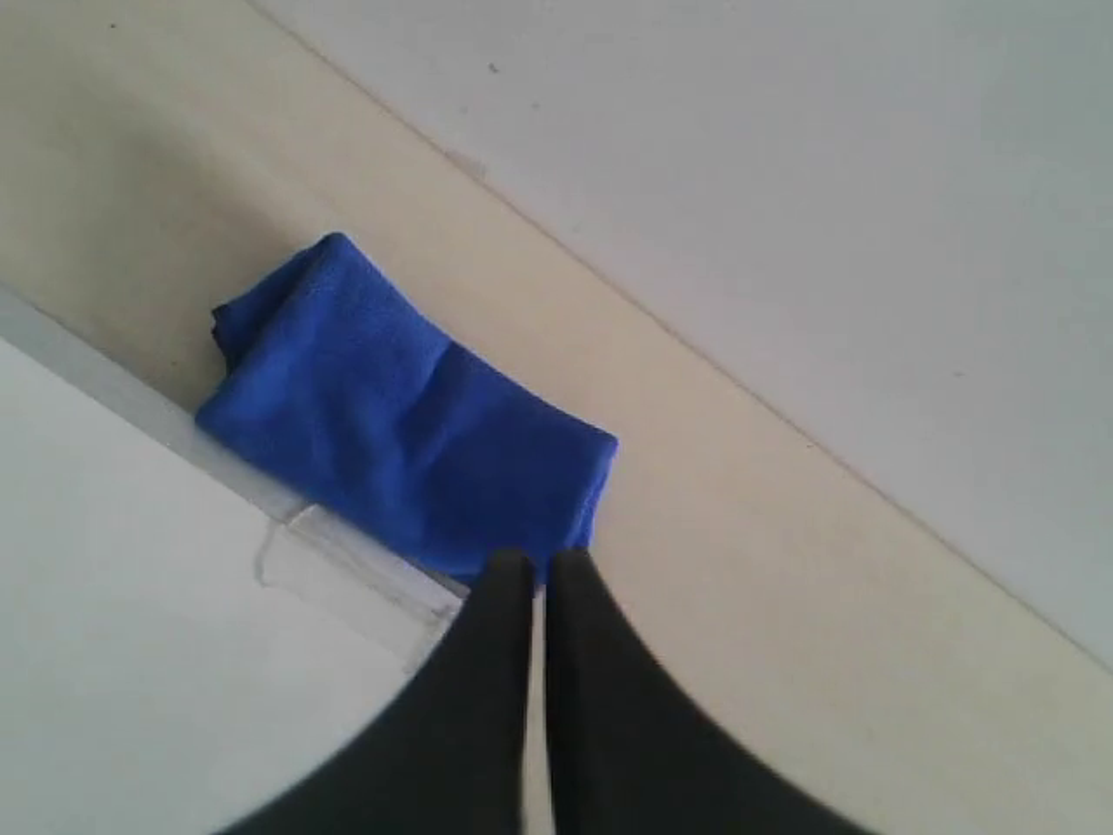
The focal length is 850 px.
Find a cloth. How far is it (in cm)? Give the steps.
Location: (409, 427)
Opposite edges: (337, 513), (462, 346)
Apparent span = sqrt((462 - 337)^2 + (513 - 346)^2) = 209 px
Physical span: about 8.0 cm
Depth = focal length * physical span / apparent span = 850 * 8.0 / 209 = 32.5 cm
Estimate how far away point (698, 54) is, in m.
0.28
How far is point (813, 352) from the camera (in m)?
0.38
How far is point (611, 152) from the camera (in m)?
0.34
